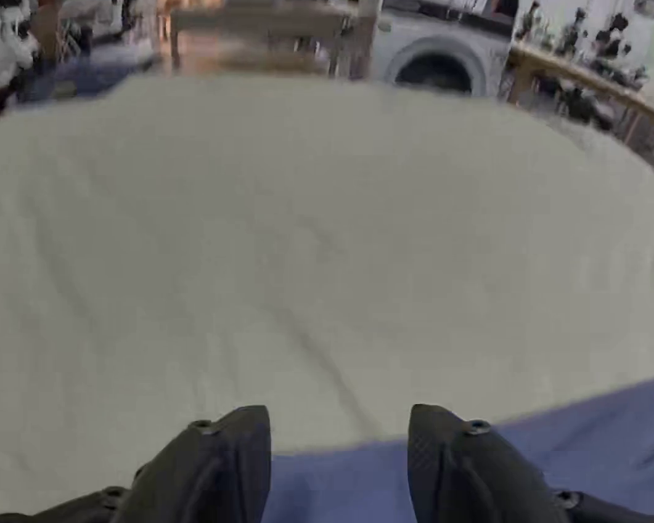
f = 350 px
> Give the depth of the point at (480, 60) relative to the camera. Answer in inches.
Roughly 47.5 in
> Is the point at (582, 187) farther from the camera than the point at (580, 401), or is it the other way around?
The point at (582, 187)
> Distance of the point at (50, 321) from the lens (inches)?
Roughly 9.6 in
> how far apart the point at (282, 408) and the point at (480, 60)
Answer in inches.
Roughly 59.3 in
> which is nearer, the point at (478, 304) or the point at (487, 210)
The point at (478, 304)
